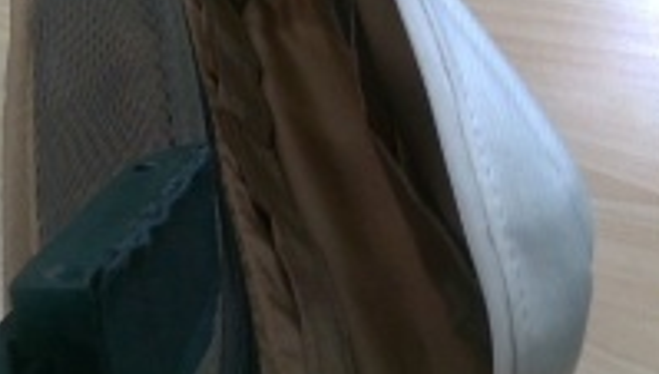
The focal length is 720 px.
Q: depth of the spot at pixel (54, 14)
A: 23.5cm
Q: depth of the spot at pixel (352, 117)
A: 24.5cm
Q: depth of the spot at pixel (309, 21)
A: 28.1cm
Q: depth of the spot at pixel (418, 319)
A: 19.9cm
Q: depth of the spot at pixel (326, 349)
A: 17.7cm
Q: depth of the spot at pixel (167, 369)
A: 8.3cm
